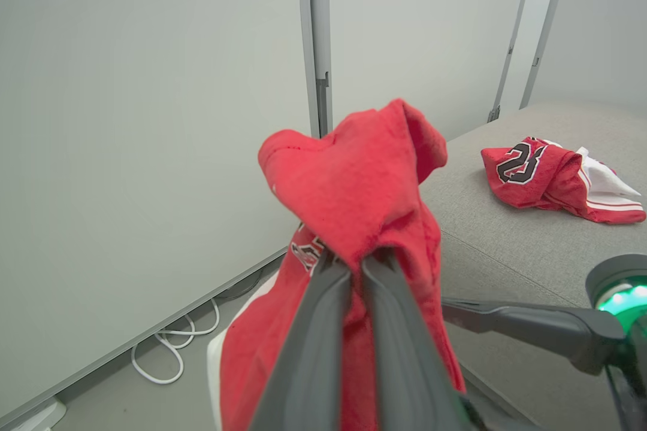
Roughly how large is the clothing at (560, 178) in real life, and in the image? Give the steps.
Actual size ≈ 23.7 cm
Endpoints: (484, 165), (639, 193)
Apparent size = √((639 − 484)² + (193 − 165)²) = 158 px
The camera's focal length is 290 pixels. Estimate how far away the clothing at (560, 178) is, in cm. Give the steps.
Depth = focal length × actual size ÷ apparent size = 290 × 23.7 ÷ 158 = 43.5 cm
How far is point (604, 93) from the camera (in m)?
1.102
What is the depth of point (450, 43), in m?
0.966
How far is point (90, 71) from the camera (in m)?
0.383
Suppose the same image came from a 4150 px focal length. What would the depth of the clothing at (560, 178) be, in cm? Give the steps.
Depth = focal length × actual size ÷ apparent size = 4150 × 23.7 ÷ 158 = 622.5 cm
